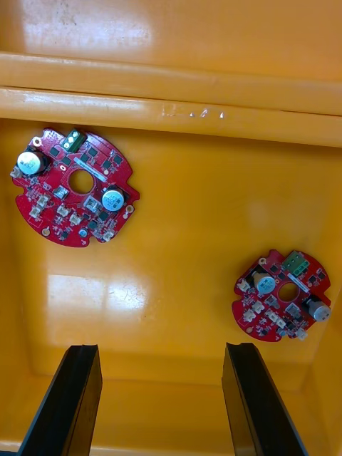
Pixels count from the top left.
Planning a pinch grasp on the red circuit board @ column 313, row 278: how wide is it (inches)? Probably around 3.5 inches.
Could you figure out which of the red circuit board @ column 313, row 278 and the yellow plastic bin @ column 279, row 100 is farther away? I'd go with the red circuit board.
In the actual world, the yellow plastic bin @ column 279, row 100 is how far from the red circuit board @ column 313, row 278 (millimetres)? It's about 173 millimetres.
